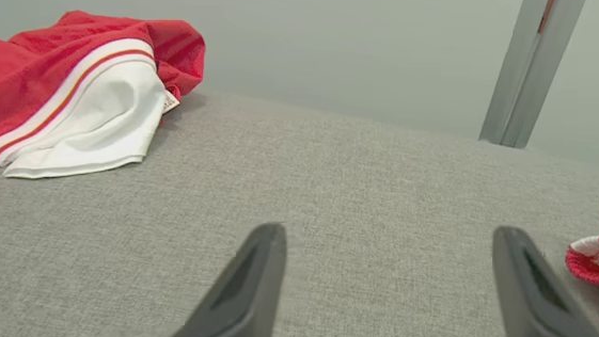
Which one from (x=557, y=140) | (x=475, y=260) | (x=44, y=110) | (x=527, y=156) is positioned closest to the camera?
(x=475, y=260)

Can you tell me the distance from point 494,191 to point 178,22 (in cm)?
26.7

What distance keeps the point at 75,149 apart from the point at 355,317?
20.8cm

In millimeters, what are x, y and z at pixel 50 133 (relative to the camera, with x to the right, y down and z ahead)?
(-153, -21, 349)

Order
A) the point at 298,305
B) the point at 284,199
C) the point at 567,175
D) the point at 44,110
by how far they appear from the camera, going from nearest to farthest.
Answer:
the point at 298,305 < the point at 284,199 < the point at 44,110 < the point at 567,175

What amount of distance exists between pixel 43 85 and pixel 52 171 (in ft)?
0.207

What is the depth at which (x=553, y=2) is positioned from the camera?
2.160 ft

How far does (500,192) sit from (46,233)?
0.934 ft

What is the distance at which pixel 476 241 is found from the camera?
0.994ft

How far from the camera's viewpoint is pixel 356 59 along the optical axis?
740 mm

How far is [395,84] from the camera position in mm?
747

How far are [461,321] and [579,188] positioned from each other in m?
0.208

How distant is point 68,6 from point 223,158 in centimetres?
53.8

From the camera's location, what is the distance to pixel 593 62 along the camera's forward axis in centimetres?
68.1

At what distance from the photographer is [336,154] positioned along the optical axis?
38.8cm

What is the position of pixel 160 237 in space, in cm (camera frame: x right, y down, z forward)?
(-7.2, 3.7, 28.5)

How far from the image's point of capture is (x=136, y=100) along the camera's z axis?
34.9cm

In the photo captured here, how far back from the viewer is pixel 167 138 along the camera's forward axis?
0.382 m

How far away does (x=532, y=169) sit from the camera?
16.31 inches

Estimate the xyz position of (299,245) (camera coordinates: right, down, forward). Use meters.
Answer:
(0.001, 0.043, 0.287)

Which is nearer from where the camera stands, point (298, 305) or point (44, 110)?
point (298, 305)

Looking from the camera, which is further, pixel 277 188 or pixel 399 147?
pixel 399 147
